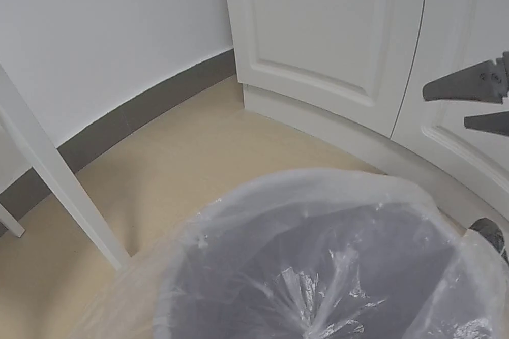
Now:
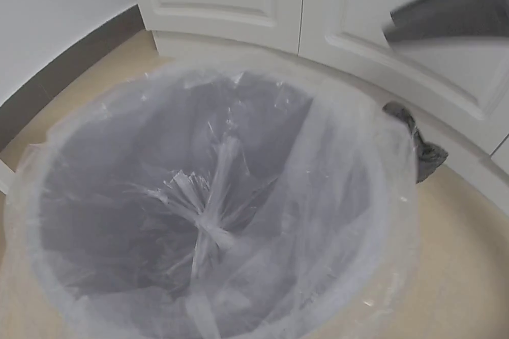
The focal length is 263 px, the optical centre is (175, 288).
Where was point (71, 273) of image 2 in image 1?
out of view
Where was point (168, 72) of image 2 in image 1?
[317, 174]
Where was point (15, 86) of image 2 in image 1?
[100, 112]
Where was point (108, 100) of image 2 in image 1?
[253, 192]
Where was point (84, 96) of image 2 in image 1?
[166, 137]
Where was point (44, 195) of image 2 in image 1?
[177, 295]
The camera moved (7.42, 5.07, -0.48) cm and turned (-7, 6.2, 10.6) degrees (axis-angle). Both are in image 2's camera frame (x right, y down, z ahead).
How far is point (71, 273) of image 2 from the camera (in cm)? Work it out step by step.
Match in image 1: out of view, so can't triangulate
Depth by eye ≈ 15.8 cm
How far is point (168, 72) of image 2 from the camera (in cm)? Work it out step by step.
Match in image 1: (317, 174)
Lens distortion: too large to triangulate
Depth by eye ≈ 17.6 cm
